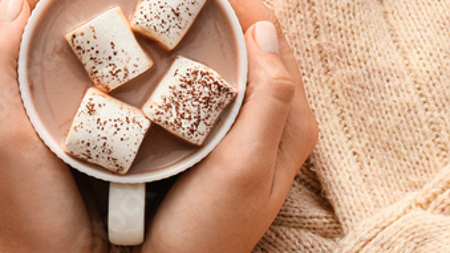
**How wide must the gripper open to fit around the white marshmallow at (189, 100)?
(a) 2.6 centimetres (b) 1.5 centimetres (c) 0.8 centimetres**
(a)

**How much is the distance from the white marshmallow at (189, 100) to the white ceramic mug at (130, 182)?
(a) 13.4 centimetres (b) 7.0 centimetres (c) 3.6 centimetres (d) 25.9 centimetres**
(c)

